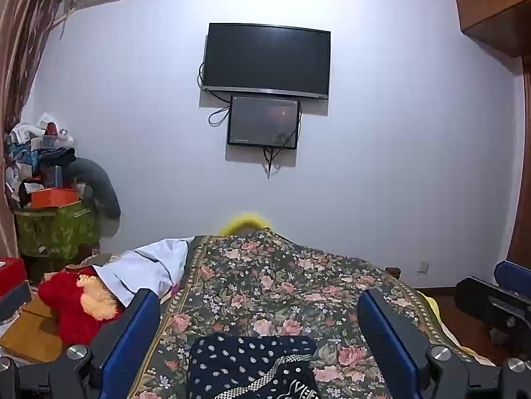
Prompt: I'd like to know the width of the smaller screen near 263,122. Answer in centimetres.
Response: 40.9 cm

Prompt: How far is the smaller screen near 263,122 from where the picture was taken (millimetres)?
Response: 1614 mm

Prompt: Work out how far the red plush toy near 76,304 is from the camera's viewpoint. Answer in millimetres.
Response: 593 mm

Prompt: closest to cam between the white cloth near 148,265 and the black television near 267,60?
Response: The white cloth

